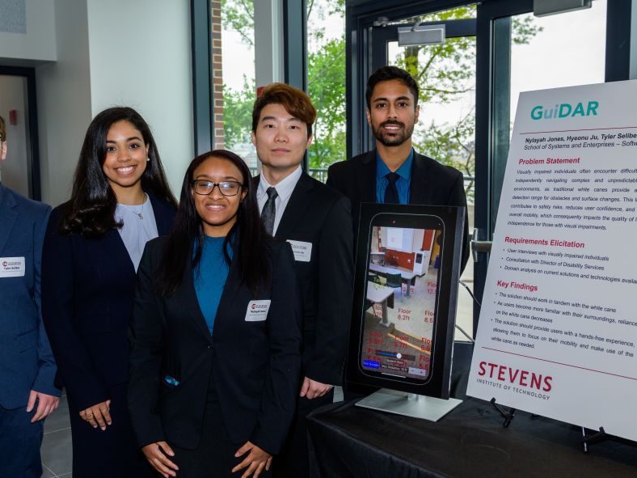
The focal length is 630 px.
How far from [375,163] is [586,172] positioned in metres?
0.98

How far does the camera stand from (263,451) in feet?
5.25

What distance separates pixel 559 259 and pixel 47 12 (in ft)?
19.3

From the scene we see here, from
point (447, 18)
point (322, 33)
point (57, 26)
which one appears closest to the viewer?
point (447, 18)

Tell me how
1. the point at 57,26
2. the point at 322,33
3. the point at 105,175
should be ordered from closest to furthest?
the point at 105,175, the point at 322,33, the point at 57,26

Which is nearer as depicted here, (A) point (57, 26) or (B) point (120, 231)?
(B) point (120, 231)

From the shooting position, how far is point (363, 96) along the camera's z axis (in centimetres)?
401

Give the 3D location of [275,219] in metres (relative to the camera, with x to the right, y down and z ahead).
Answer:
(-0.14, -0.06, 2.03)

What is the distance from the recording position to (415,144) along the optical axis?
14.1ft

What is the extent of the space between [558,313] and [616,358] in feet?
0.51

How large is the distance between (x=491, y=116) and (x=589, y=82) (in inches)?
19.9

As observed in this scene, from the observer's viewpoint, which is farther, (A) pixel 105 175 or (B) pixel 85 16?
(B) pixel 85 16

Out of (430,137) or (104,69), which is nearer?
(430,137)

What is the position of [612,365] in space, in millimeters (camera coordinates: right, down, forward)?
(622, 269, 1354)

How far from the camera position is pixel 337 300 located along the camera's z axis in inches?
73.1

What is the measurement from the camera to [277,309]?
1657 mm

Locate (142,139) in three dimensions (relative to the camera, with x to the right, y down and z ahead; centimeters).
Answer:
(-57, -32, 203)

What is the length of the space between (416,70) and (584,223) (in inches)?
116

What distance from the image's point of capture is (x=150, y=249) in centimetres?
169

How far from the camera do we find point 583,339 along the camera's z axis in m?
1.40

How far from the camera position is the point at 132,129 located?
199cm

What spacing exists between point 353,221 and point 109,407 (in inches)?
39.2

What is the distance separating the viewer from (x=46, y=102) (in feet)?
20.6
